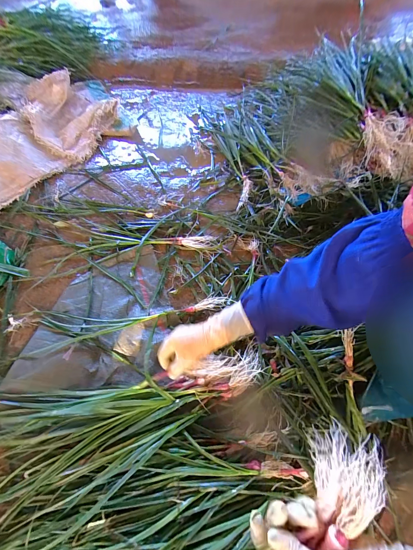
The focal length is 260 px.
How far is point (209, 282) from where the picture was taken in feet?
2.18

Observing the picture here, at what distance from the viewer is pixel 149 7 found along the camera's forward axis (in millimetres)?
1366

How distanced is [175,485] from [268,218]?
2.091 feet

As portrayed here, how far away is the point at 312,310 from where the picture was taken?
14.80 inches

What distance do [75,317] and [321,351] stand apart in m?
0.54

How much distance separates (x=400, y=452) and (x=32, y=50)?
1.74 m

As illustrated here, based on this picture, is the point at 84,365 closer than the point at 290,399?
No

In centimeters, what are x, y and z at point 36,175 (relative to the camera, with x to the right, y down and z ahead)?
(-53.0, -31.2, 81.3)

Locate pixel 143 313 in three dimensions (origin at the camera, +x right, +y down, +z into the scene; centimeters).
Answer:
(-14.8, 9.0, 61.2)

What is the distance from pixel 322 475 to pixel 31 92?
128.7cm

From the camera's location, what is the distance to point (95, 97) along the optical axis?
3.409ft

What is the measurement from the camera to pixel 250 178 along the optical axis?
80.9cm

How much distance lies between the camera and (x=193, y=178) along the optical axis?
861 millimetres

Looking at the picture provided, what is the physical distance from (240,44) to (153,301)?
4.136 feet

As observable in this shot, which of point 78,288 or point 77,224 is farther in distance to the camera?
point 77,224

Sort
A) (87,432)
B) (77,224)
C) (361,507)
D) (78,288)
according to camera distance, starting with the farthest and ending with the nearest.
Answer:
(77,224), (78,288), (87,432), (361,507)

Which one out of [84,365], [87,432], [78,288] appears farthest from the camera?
[78,288]

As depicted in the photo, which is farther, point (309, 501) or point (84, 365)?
point (84, 365)

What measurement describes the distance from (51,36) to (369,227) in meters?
1.48

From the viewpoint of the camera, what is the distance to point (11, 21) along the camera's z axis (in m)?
1.05

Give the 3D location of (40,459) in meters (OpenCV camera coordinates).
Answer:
(-0.297, 0.331, 0.466)

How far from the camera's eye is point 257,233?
27.74 inches

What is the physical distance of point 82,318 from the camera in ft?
1.96
